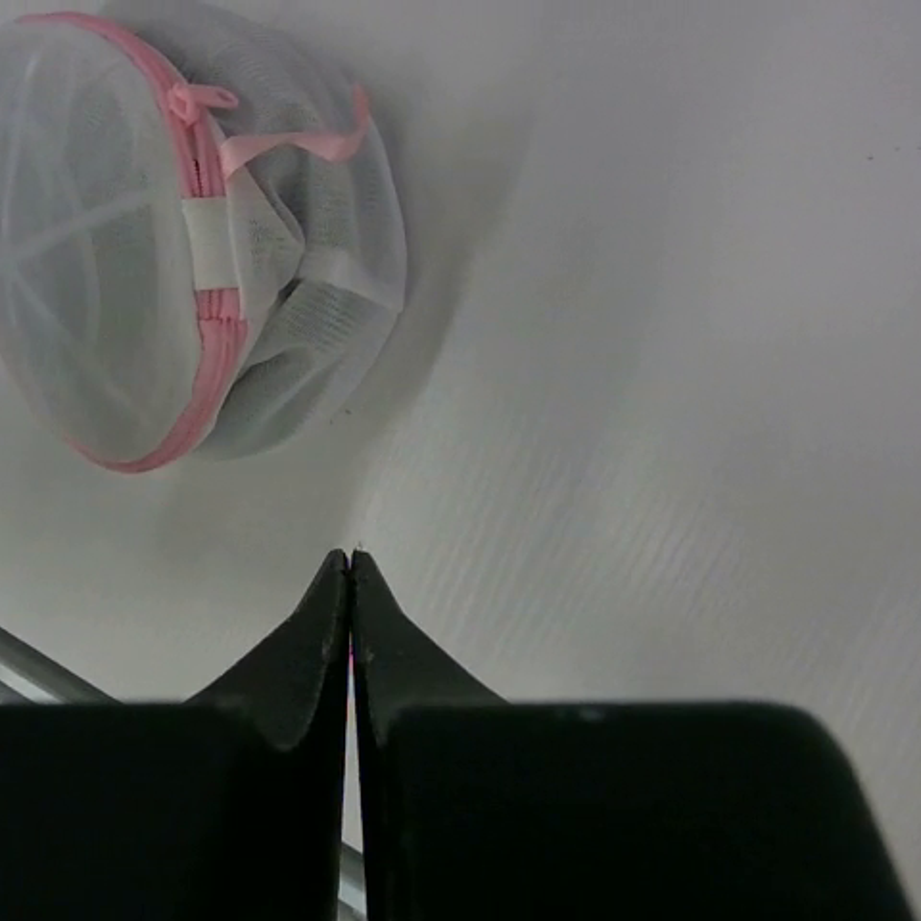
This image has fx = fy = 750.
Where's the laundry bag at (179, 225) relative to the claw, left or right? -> left
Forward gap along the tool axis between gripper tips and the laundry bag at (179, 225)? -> 10.2 centimeters
